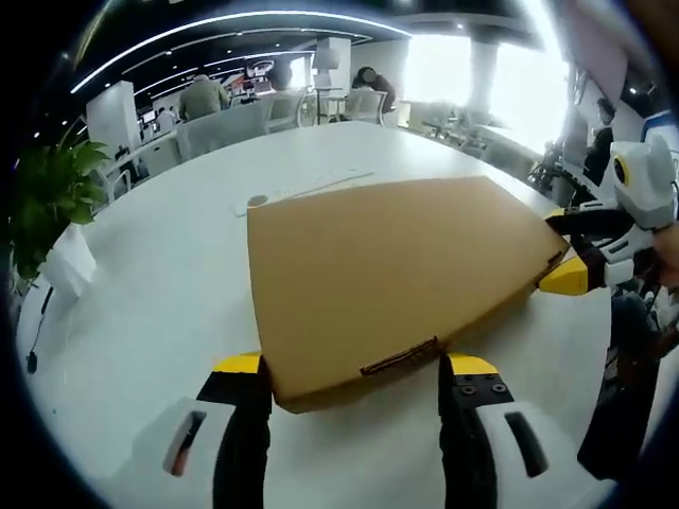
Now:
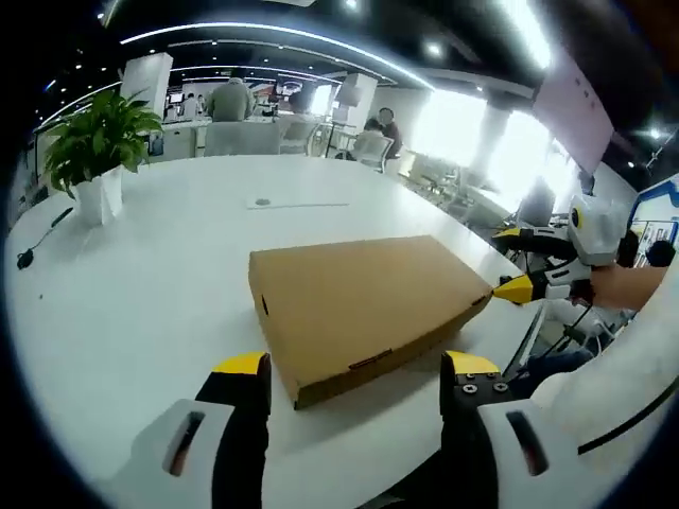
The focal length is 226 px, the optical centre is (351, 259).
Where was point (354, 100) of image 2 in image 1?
[333, 62]
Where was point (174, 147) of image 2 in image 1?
[157, 164]
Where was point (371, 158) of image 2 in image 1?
[367, 115]
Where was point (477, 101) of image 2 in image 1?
[461, 39]
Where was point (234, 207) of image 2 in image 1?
[222, 219]
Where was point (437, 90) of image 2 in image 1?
[415, 36]
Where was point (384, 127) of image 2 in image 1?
[372, 83]
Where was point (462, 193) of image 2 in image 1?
[472, 134]
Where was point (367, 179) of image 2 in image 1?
[379, 137]
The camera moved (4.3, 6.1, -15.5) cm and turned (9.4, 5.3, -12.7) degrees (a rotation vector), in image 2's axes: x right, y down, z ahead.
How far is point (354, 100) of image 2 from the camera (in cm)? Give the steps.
Match in image 1: (333, 62)
Lens distortion: too large to triangulate
Depth by eye: about 302.5 cm
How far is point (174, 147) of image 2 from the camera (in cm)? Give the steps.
Match in image 1: (157, 164)
Lens distortion: too large to triangulate
Depth by eye: about 186.7 cm
